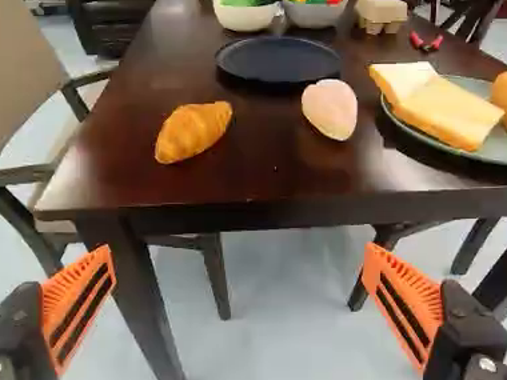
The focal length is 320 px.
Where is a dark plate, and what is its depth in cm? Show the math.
Location: (268, 58)
Edges: (216, 60), (340, 60)
Span in the image = 340 - 216 = 124 px
Physical span ≈ 24.8 cm
Depth = focal length * physical span / span in the image = 320 * 24.8 / 124 = 64.0 cm
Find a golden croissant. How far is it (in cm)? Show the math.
Location: (194, 127)
Edges: (184, 106), (200, 153)
Span in the image = sqrt((200 - 184)^2 + (153 - 106)^2) = 50 px
Physical span ≈ 6.5 cm
Depth = focal length * physical span / span in the image = 320 * 6.5 / 50 = 41.6 cm
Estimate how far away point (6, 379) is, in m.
0.10
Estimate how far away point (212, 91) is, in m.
0.56
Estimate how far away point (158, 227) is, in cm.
36.5
